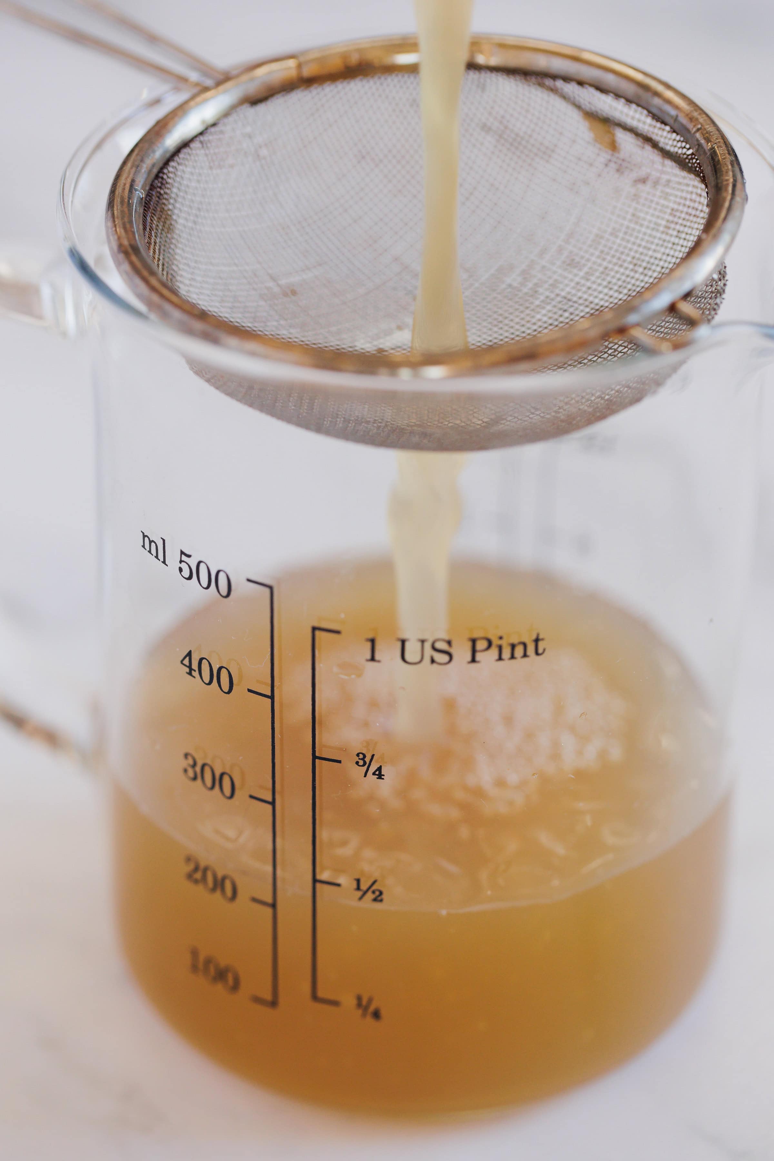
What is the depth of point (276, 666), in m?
0.43
